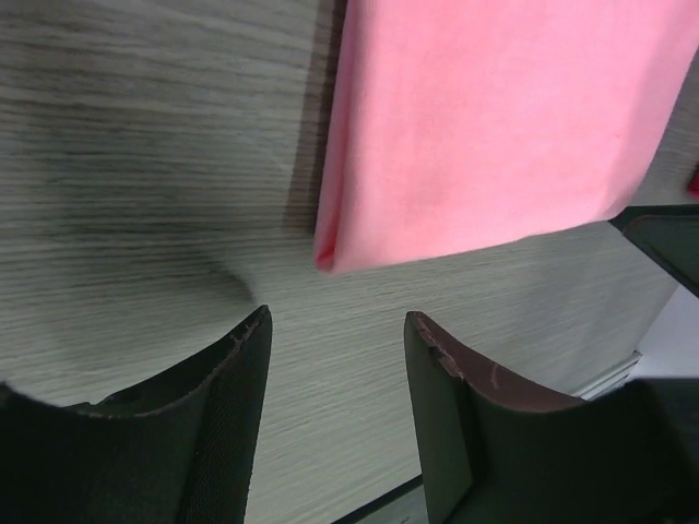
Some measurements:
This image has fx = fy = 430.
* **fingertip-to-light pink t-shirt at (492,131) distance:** 0.088 m
